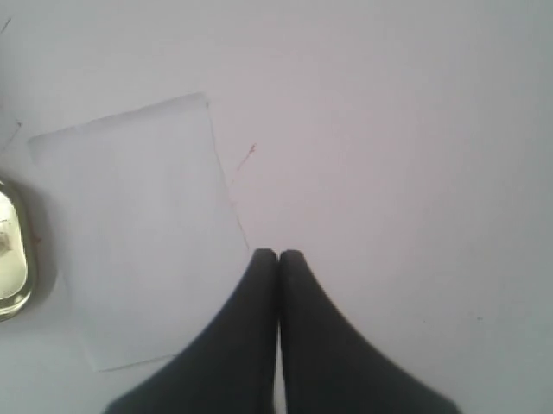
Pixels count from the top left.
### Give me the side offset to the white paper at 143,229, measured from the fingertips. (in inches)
3.0 inches left.

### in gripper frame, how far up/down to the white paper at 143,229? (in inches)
1.5 inches down.

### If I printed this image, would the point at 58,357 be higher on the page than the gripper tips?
No.

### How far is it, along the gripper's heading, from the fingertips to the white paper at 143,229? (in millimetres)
Approx. 123 millimetres.

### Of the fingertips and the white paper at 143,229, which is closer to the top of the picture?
The white paper at 143,229.

